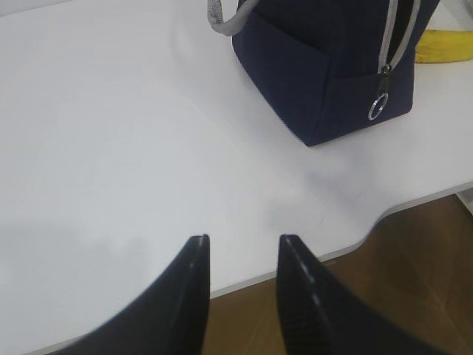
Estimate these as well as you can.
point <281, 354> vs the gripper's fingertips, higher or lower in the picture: Lower
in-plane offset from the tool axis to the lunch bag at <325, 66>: Right: 8 centimeters; up: 4 centimeters
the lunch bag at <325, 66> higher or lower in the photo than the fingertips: Higher
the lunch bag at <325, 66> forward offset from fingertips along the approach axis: 24 centimeters
